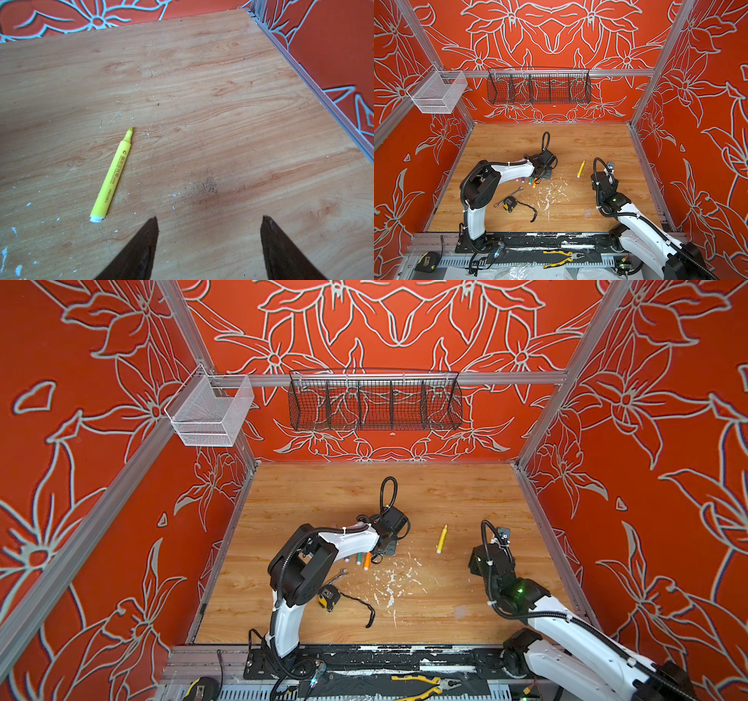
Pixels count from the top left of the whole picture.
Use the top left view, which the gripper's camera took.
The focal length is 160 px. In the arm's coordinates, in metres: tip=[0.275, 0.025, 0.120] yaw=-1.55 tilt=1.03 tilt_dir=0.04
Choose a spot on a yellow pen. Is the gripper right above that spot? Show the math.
Yellow pen: at (113, 173)
Spot straight below the gripper: (211, 233)
Gap right in the image ≈ -0.127 m
Gap up in the image ≈ 0.064 m
Image right, in the arm's axes = (cos(yaw), sin(yaw)) = (cos(-1.55), sin(-1.55)) = (0.021, -1.000)
Image up, in the arm's axes = (-sin(yaw), cos(yaw)) = (1.000, 0.021)
Move = gap right × image right + gap up × image up = -0.127 × (0.021, -1.000) + 0.064 × (1.000, 0.021) = (0.061, 0.128) m
New position = tip + move = (0.275, 0.025) + (0.061, 0.128) = (0.336, 0.153) m
Distance to move = √(0.061² + 0.128²) = 0.142 m
Lined up (within 0.02 m)? 0.142 ≥ 0.02, so no
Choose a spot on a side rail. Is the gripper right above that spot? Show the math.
Side rail: at (355, 130)
Spot straight below the gripper: (211, 233)
Gap right in the image ≈ 0.292 m
Gap up in the image ≈ 0.168 m
Image right, in the arm's axes = (cos(yaw), sin(yaw)) = (cos(-1.55), sin(-1.55)) = (0.021, -1.000)
Image up, in the arm's axes = (-sin(yaw), cos(yaw)) = (1.000, 0.021)
Move = gap right × image right + gap up × image up = 0.292 × (0.021, -1.000) + 0.168 × (1.000, 0.021) = (0.174, -0.288) m
New position = tip + move = (0.275, 0.025) + (0.174, -0.288) = (0.449, -0.263) m
Distance to move = √(0.174² + (-0.288)²) = 0.336 m
Lined up (within 0.02 m)? 0.336 ≥ 0.02, so no
